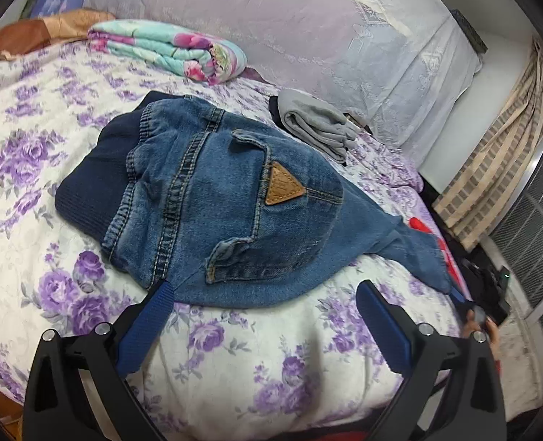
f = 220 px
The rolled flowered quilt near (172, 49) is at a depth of 37.6 cm.
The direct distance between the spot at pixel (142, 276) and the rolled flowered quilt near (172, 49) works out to 54.9 cm.
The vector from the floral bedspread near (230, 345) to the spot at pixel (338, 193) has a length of 11.4 cm.
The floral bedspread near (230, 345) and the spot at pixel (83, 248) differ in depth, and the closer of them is the spot at pixel (83, 248).
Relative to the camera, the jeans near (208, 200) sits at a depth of 10.8 cm.
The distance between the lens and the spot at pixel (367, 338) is 16.1 cm.
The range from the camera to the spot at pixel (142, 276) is 9.7 cm.
